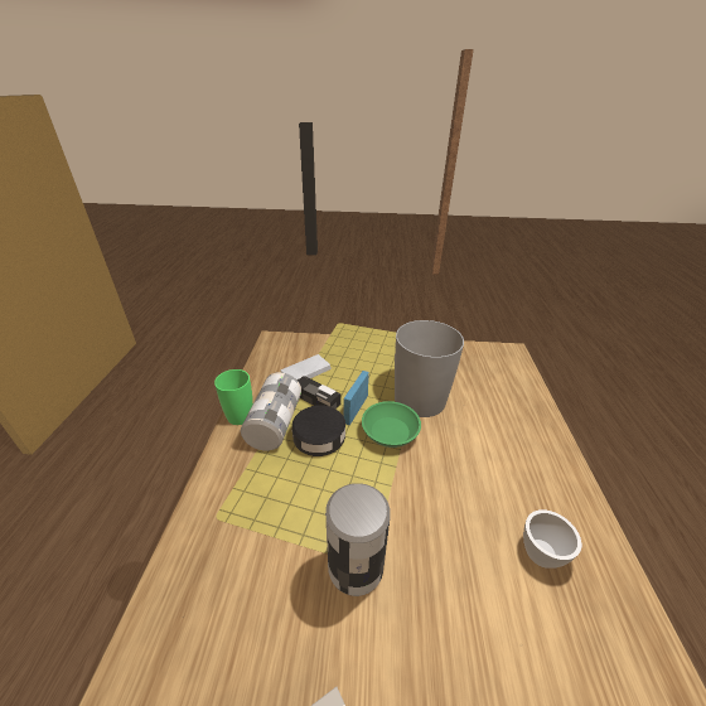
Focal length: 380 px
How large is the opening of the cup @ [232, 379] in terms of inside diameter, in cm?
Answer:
5.1 cm
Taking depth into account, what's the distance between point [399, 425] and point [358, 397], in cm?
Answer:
8.2 cm
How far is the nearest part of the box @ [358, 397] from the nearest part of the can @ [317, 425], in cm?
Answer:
0.7 cm
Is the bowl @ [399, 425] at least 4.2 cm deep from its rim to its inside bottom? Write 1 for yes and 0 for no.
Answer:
0
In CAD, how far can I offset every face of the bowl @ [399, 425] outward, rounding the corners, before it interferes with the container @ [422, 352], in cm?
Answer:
0.7 cm
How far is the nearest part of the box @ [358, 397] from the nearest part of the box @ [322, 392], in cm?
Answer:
2.4 cm
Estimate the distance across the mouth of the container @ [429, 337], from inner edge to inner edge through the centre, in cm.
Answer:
10.6 cm
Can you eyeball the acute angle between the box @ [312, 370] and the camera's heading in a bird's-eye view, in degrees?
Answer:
52 deg
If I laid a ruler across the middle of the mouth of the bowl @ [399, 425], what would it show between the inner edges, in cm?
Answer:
8.8 cm
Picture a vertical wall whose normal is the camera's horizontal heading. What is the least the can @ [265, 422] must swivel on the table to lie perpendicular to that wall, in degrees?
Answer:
8 deg
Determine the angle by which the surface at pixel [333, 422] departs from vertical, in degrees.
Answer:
90 deg
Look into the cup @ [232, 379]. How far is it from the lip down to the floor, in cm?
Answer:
7.8 cm
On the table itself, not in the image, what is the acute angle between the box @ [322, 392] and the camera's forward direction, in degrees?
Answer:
56 deg
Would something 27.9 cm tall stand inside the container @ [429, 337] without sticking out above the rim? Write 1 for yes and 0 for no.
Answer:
0
